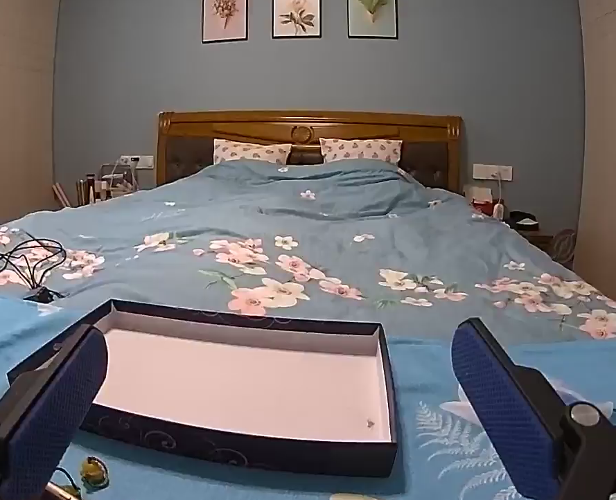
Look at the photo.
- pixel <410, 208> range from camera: 1819 mm
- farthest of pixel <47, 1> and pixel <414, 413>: pixel <47, 1>
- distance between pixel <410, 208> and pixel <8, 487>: 1850 mm
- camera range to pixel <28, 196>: 2431 mm
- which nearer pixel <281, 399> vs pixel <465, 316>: pixel <281, 399>
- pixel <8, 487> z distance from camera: 52 mm
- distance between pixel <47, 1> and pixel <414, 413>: 3282 mm
